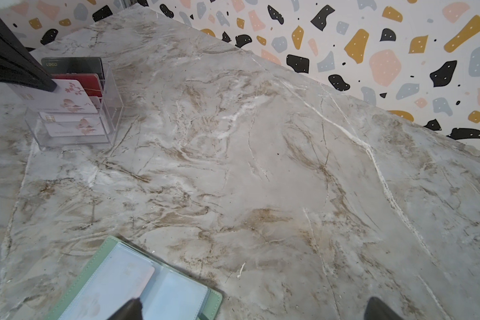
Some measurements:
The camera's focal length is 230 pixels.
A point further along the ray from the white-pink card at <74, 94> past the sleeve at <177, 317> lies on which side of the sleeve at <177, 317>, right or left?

Right

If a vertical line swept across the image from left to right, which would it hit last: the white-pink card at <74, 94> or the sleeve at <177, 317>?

The sleeve

